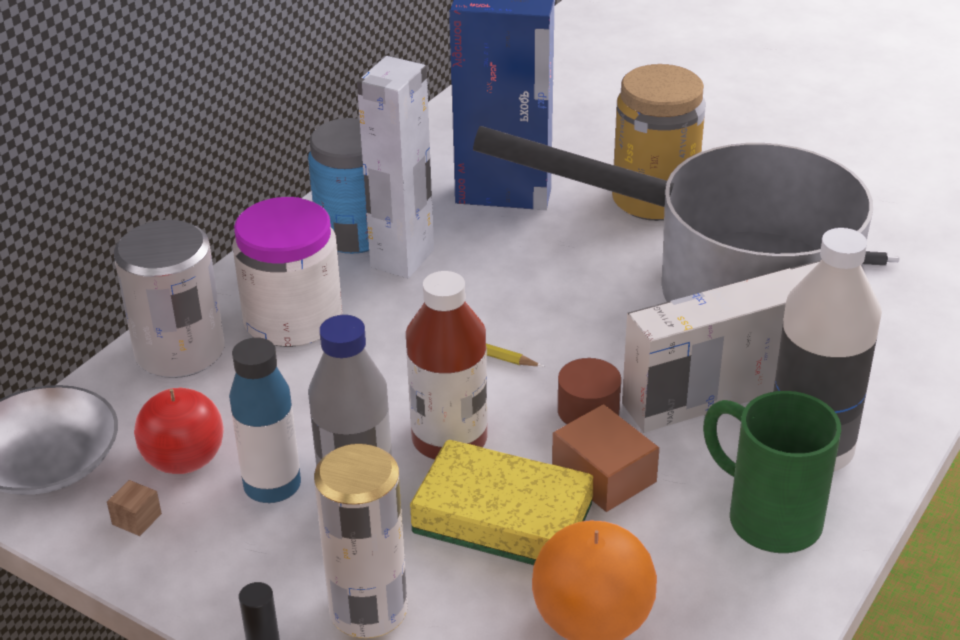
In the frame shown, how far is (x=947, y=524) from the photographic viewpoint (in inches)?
90.72

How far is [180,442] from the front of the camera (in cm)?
108.2

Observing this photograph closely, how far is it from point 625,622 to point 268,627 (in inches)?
9.06

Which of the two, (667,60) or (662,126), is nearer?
(662,126)

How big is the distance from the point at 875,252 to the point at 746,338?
24.3cm

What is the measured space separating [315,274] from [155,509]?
23.5 centimetres

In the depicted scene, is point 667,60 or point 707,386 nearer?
point 707,386

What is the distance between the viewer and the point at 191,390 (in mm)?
1111

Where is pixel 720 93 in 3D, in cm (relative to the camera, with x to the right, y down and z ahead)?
(25.2, -23.7, 155.8)

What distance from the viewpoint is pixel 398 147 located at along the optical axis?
1.228 meters

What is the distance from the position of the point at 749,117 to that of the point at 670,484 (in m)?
0.546

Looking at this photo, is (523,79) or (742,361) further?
(523,79)

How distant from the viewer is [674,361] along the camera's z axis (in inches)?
43.86

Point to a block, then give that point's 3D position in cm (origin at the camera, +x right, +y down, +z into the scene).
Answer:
[134, 507], at (-24.5, 13.3, 105.8)

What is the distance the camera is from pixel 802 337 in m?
1.044

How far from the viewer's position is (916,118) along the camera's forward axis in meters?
1.513

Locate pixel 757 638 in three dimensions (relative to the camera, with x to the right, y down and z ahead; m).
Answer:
(0.184, 0.211, 0.989)

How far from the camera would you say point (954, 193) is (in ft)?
4.606

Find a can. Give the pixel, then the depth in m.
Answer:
(362, 539), 0.931 m
